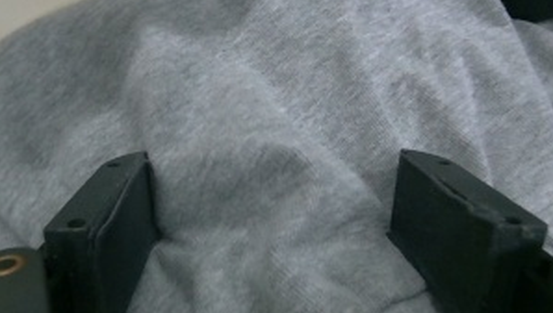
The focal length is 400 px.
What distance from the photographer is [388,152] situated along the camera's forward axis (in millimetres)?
98

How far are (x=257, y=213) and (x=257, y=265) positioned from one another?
11mm

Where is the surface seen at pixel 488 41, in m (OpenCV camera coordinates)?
(0.060, -0.033, 0.119)

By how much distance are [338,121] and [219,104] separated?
0.096 feet

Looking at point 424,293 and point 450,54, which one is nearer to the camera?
point 424,293

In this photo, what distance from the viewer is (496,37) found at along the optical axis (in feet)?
0.399

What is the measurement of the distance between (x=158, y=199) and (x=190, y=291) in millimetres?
21

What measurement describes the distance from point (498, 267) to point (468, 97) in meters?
0.052

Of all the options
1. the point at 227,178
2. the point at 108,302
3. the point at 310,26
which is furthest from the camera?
the point at 310,26

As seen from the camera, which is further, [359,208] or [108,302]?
[359,208]

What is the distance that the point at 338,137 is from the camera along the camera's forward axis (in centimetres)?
9.8

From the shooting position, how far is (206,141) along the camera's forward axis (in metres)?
0.088

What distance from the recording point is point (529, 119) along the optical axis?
0.107m

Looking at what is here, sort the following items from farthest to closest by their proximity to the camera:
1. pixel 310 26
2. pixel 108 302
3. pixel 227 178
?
pixel 310 26 > pixel 227 178 > pixel 108 302

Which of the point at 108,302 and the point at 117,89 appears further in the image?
the point at 117,89

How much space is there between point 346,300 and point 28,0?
0.380ft

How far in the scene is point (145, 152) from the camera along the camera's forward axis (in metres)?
0.087

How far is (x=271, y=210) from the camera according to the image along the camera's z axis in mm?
89

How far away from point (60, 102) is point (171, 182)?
3.5 centimetres

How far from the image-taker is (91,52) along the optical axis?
0.096m

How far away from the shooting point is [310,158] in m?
0.090

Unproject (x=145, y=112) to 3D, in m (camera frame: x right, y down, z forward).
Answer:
(-0.030, -0.010, 0.091)

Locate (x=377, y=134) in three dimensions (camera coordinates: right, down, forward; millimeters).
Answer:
(24, -5, 98)
